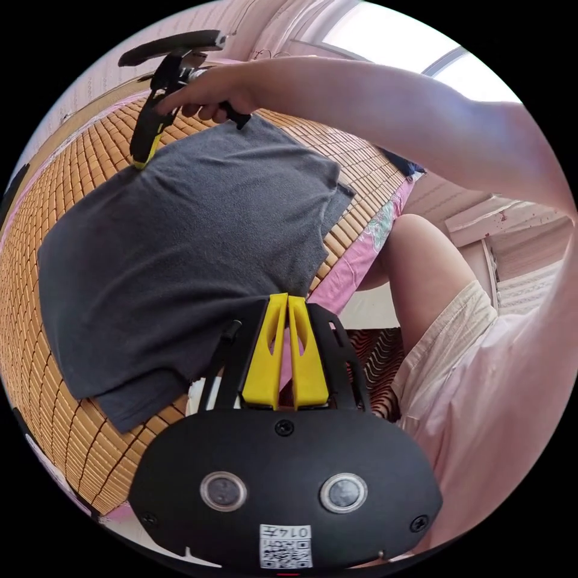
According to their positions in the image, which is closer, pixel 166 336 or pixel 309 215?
pixel 166 336

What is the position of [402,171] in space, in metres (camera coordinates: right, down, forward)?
(0.357, -0.396, 0.382)

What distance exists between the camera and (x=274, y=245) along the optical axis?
0.567ft

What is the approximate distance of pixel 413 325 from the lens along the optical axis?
228mm

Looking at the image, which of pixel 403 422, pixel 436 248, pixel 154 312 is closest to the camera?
pixel 154 312

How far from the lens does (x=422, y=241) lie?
26.0 centimetres

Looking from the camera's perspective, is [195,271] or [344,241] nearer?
[195,271]

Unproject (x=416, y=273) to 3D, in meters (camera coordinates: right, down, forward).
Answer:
(0.223, -0.038, 0.251)

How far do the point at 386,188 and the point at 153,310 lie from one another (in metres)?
0.47

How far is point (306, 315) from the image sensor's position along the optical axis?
0.10 metres

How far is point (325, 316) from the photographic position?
10.0 centimetres

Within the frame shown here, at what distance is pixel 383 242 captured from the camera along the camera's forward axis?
299 mm

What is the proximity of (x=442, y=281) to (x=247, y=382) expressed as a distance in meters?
0.30

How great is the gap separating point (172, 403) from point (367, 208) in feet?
1.24

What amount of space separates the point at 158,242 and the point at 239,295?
0.10 metres

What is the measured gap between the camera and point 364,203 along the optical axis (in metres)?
0.26

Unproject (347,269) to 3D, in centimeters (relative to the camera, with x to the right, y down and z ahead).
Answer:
(7.5, -3.4, 21.8)

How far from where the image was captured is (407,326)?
9.53 inches

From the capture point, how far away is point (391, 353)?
0.26m

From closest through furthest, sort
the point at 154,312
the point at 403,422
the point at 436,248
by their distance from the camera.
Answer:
the point at 154,312 < the point at 403,422 < the point at 436,248

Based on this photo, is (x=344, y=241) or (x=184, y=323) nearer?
(x=184, y=323)

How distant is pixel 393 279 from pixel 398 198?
21.8cm
